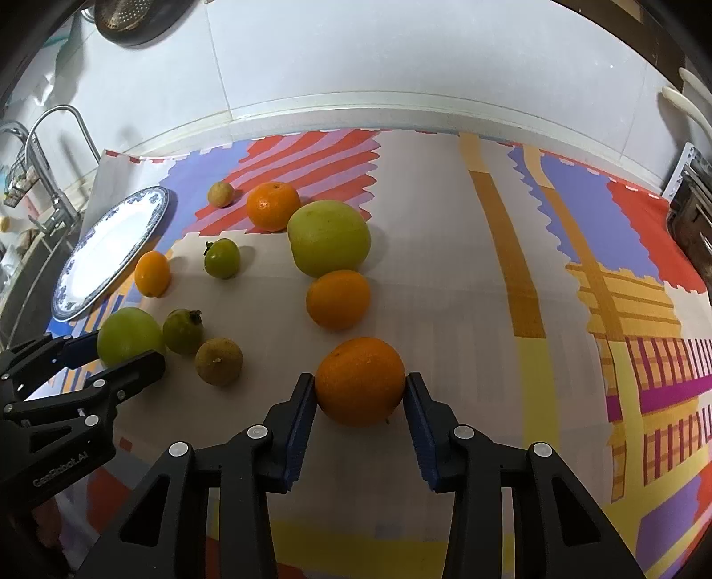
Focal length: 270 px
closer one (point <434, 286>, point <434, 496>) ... point <434, 496>
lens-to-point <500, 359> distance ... 141 mm
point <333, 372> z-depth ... 106 mm
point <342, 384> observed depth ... 103 mm
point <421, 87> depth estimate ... 248 mm
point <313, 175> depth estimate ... 255 mm
